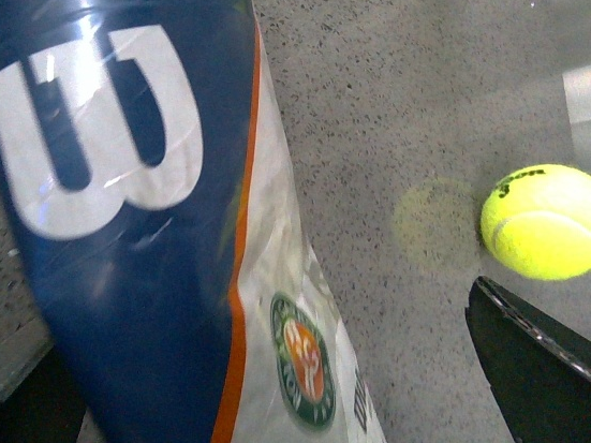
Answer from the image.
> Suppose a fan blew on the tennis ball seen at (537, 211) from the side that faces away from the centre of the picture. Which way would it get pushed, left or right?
Left.
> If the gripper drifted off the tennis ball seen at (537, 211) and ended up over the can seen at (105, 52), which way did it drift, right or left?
Left.
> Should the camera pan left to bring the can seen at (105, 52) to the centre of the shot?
Yes.
